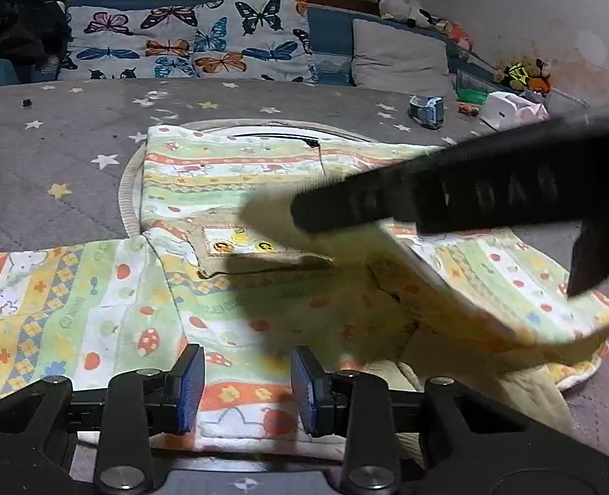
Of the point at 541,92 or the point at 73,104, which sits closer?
the point at 73,104

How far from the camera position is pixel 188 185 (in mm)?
326

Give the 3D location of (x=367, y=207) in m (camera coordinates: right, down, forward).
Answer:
(0.019, -0.012, 0.125)

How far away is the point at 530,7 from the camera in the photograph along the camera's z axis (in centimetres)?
192.3

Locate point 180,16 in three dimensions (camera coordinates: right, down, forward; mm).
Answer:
(-529, -1054, 1667)

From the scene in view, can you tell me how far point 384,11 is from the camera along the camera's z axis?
221.6cm

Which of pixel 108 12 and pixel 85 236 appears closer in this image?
pixel 85 236

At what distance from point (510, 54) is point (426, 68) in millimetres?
589

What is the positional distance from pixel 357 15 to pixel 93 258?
2.302 meters

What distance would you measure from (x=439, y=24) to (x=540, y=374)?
2695mm

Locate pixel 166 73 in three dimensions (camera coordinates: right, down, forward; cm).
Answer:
(-55.3, -72.4, 159.2)

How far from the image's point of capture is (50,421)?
66 mm

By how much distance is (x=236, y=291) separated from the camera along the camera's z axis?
23.0 centimetres

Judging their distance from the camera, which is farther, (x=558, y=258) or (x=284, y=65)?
(x=284, y=65)

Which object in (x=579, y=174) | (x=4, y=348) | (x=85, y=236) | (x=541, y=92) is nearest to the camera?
(x=579, y=174)

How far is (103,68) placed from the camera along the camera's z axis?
1.528m

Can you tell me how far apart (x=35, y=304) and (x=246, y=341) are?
0.113 metres

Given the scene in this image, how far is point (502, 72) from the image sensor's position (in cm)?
208.1

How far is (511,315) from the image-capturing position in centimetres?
25.3

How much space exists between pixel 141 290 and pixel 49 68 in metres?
1.737

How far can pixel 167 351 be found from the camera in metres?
0.179

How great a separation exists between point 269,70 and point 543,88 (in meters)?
1.444

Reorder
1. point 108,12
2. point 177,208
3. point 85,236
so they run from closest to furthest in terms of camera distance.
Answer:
point 85,236 → point 177,208 → point 108,12
